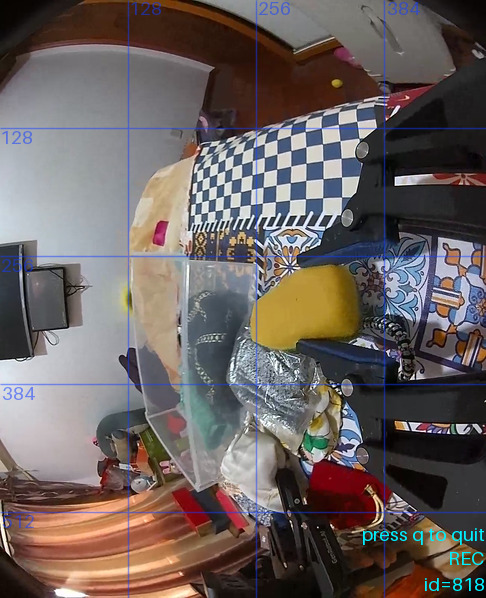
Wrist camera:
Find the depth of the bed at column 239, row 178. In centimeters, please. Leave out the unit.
20.4

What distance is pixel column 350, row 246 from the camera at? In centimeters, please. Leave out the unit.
7.4

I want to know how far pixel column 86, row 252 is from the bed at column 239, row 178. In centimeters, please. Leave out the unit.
145.5

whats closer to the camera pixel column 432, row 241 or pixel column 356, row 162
pixel column 432, row 241

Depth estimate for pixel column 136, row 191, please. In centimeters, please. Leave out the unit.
131.2

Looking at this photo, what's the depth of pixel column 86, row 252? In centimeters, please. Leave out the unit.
120.0

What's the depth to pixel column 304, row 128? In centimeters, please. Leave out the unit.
14.2

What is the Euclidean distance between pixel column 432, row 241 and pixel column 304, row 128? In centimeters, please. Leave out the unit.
13.0

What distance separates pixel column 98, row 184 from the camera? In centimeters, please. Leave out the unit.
112.9

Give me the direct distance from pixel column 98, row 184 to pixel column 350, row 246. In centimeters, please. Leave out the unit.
165.9

